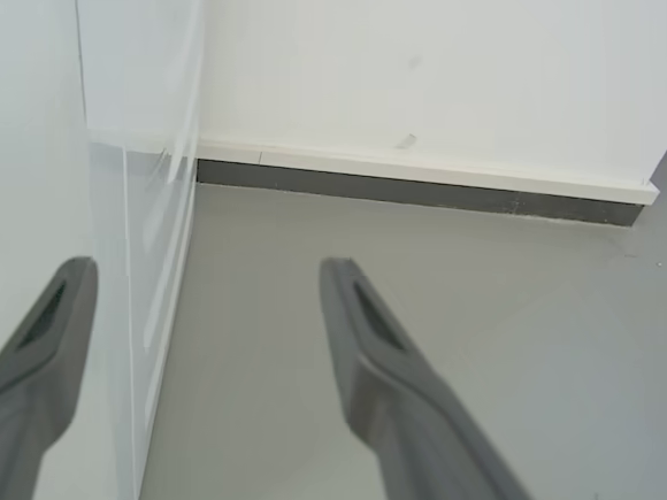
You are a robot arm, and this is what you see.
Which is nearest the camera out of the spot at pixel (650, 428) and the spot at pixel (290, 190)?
spot at pixel (650, 428)
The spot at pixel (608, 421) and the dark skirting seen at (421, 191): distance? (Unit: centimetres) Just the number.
40.8
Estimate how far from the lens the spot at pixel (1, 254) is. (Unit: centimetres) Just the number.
21.5
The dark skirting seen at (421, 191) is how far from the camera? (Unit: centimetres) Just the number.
93.7
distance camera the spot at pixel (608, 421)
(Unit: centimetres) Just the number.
67.5
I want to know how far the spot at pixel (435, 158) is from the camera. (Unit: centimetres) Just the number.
90.6
